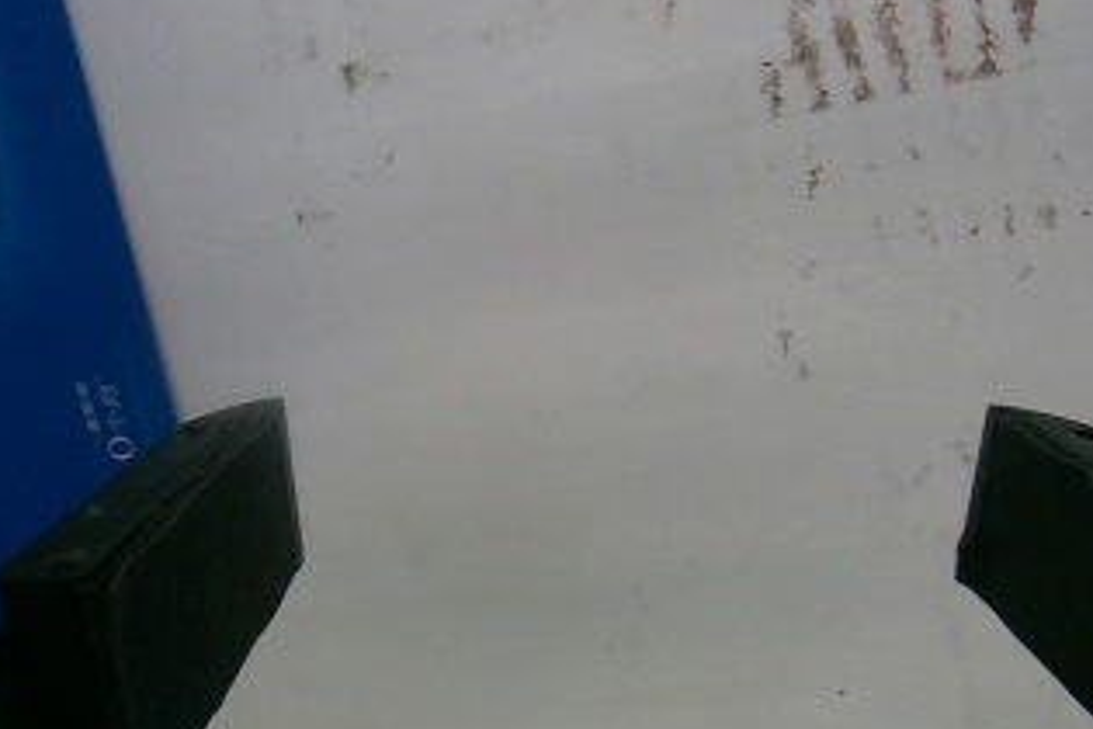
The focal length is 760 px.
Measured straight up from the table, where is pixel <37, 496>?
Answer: 6cm
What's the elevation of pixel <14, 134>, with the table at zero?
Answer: 4cm
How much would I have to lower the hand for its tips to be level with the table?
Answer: 11cm
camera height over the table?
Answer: 22cm
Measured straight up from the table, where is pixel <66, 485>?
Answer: 5cm
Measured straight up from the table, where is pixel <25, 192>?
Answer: 4cm
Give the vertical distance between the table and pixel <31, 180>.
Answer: 4cm
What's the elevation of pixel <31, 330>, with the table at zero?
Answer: 5cm
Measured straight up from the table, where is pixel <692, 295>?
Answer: 0cm
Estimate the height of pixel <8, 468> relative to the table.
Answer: 7cm
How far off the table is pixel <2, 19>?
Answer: 3cm
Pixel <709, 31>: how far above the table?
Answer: 0cm
